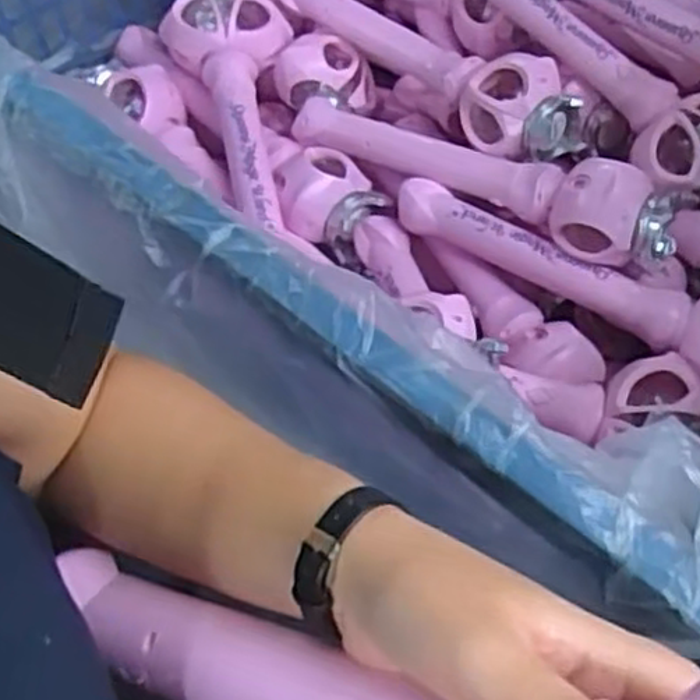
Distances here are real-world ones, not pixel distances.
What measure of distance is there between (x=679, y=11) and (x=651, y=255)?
222 millimetres

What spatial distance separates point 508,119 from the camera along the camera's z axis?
747 millimetres

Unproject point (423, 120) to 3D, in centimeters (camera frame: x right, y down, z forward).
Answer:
(7.6, -23.6, 90.7)

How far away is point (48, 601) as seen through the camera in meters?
0.287

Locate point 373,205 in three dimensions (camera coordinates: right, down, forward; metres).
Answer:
(0.022, -0.131, 0.804)

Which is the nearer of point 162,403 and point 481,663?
point 481,663

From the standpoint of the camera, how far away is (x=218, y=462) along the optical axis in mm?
367

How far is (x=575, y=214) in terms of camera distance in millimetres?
705

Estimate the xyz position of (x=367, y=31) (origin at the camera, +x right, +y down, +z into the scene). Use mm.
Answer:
(18, -311, 858)

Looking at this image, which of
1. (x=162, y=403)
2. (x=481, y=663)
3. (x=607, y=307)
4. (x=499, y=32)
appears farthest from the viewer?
(x=499, y=32)

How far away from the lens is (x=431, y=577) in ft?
0.944

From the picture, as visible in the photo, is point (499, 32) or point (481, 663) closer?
point (481, 663)

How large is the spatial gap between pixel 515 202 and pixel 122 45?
46.1 cm

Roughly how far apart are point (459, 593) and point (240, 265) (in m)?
0.264

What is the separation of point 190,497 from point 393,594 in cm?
11.0

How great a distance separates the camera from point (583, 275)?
2.377ft

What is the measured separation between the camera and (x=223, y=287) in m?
0.518

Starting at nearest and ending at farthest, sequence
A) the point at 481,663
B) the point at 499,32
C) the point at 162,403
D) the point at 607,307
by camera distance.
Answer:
the point at 481,663 → the point at 162,403 → the point at 607,307 → the point at 499,32

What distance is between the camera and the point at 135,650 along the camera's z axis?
1.186 ft

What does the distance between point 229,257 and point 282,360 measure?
67 millimetres

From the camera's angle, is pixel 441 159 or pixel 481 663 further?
pixel 441 159

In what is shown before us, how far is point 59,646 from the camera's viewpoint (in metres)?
0.288

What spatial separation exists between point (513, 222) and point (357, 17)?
0.907 feet
